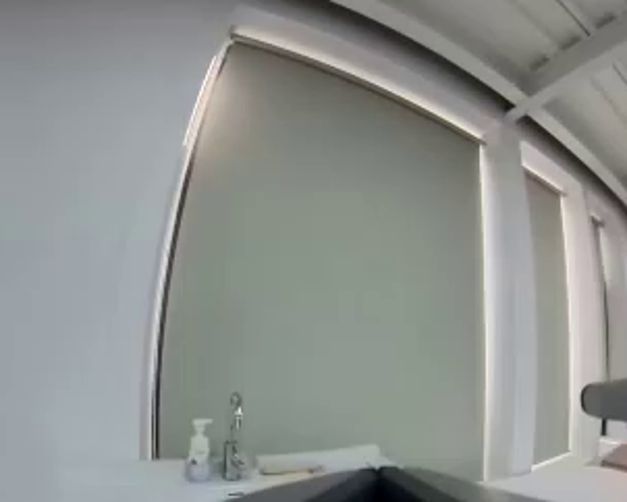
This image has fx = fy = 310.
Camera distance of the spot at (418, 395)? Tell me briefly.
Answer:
From where the picture was taken, the spot at (418, 395) is about 1.222m away.
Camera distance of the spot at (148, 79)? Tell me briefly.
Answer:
From where the picture was taken, the spot at (148, 79) is about 1.054m away.
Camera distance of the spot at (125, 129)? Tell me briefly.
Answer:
From where the picture was taken, the spot at (125, 129) is about 0.973m away.
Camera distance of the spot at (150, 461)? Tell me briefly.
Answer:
From where the picture was taken, the spot at (150, 461) is about 0.707m away.
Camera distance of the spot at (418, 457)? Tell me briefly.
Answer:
From where the picture was taken, the spot at (418, 457) is about 1.128m away.
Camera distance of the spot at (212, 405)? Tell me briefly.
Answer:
From where the picture was taken, the spot at (212, 405) is about 0.944m away.
